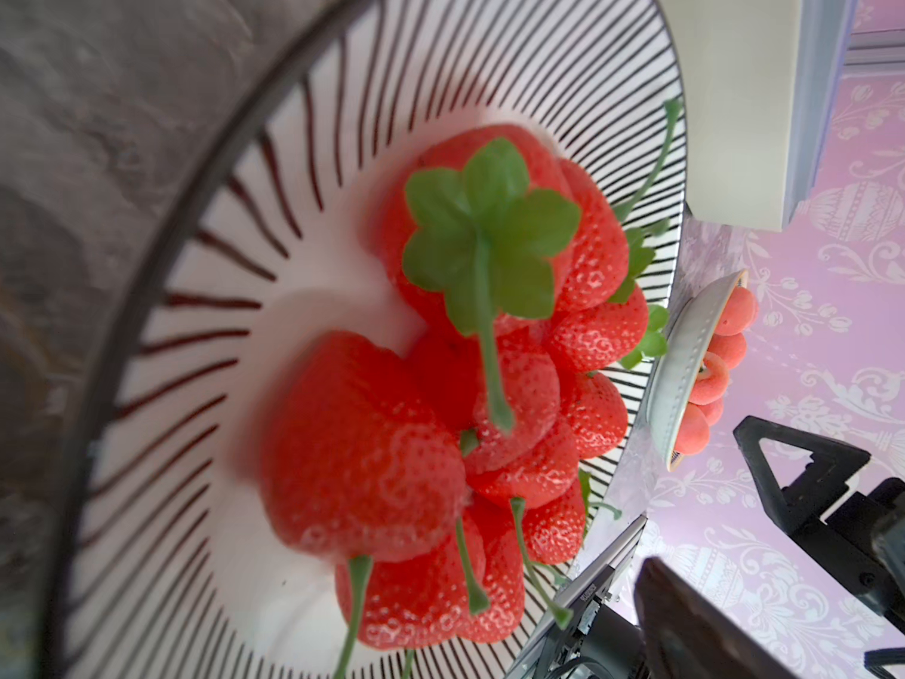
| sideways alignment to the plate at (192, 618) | left 4.7 centimeters |
